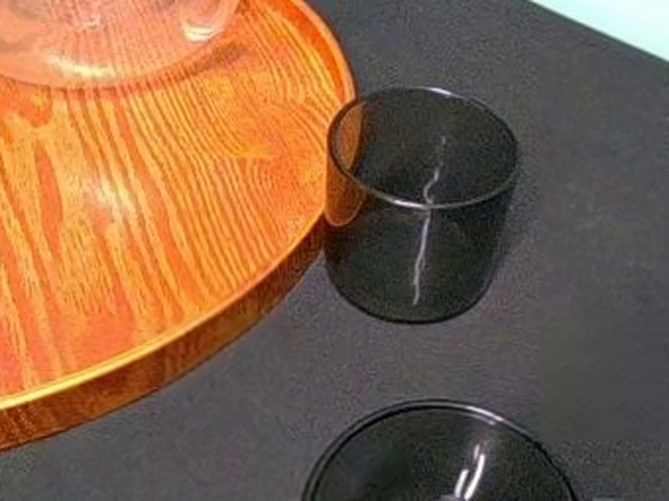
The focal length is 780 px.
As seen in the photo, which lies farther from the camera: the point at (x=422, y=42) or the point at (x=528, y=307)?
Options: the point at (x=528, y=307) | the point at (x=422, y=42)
the point at (x=422, y=42)
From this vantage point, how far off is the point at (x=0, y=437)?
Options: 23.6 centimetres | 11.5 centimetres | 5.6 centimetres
23.6 centimetres
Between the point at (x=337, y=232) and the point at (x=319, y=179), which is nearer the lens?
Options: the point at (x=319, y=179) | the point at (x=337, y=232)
the point at (x=337, y=232)
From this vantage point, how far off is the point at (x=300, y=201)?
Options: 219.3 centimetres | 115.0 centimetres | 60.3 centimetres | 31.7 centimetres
31.7 centimetres
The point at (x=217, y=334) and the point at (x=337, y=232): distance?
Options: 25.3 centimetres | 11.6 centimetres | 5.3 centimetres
5.3 centimetres
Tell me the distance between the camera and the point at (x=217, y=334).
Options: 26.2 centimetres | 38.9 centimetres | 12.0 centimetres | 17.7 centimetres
26.2 centimetres
